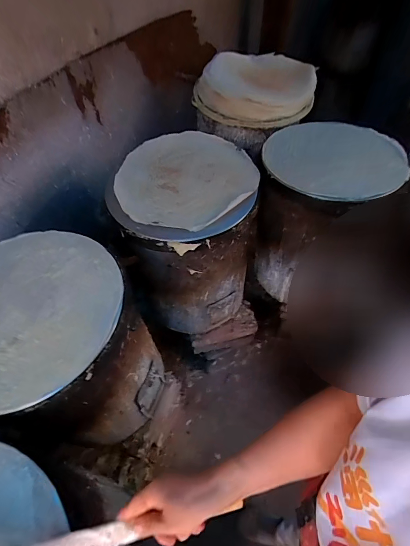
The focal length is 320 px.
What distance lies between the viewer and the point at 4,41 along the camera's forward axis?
2.692ft

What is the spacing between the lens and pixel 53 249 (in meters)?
0.70

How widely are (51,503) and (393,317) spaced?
3.350 ft

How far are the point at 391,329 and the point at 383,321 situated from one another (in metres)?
0.04

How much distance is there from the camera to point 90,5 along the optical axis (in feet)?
3.10

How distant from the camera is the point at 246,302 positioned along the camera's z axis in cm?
119.9

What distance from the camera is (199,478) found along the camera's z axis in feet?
1.24

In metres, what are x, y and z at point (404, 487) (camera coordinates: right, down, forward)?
(0.140, 0.150, 0.225)

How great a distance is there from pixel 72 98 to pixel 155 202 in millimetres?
571

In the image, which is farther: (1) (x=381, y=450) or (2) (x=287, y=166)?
(2) (x=287, y=166)

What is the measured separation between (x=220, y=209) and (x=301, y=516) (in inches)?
25.82

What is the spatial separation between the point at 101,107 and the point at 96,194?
0.996 feet

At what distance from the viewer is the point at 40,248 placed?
70.5 centimetres

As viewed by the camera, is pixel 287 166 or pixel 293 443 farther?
pixel 287 166

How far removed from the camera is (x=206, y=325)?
3.579 ft

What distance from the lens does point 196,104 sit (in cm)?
118.4

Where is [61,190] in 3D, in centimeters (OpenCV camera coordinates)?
(-48.5, -28.0, 108.9)

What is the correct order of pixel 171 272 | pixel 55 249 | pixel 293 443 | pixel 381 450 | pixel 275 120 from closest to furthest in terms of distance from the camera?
pixel 381 450 < pixel 293 443 < pixel 55 249 < pixel 171 272 < pixel 275 120

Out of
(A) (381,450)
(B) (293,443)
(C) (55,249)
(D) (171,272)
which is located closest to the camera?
(A) (381,450)

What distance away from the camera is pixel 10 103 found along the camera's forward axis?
862mm

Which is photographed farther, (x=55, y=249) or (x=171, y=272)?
(x=171, y=272)

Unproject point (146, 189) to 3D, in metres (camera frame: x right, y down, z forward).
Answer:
(-0.149, -0.213, 0.819)

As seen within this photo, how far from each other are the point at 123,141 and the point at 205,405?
44.08 inches
